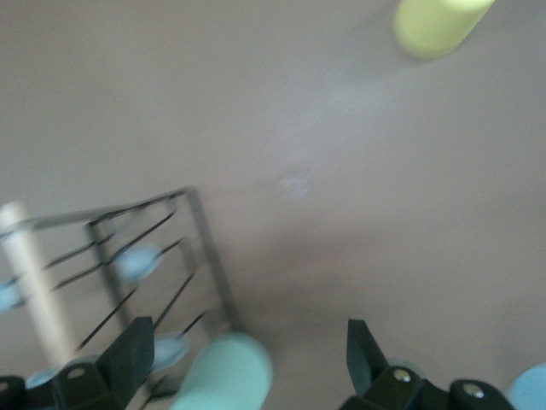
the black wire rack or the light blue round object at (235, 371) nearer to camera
The light blue round object.

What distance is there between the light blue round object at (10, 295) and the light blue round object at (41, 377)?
Somewhere around 0.064 m.

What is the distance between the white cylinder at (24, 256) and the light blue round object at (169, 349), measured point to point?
My estimate is 0.110 m.

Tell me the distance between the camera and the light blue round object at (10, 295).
Around 0.234 m.

